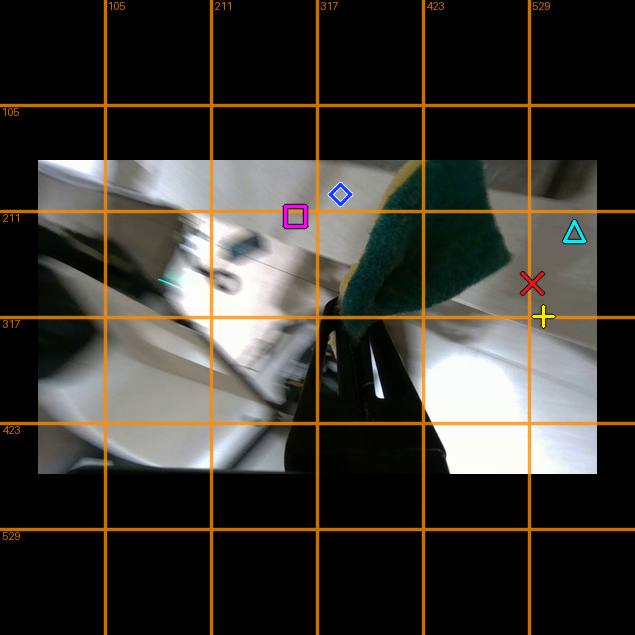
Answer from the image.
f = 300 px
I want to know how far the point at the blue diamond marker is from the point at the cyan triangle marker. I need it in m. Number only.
0.219
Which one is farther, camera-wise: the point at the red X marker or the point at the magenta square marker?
point at the magenta square marker
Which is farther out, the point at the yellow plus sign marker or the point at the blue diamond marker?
point at the blue diamond marker
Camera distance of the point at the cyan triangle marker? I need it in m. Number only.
0.234
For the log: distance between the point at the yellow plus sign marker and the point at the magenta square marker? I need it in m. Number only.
0.280
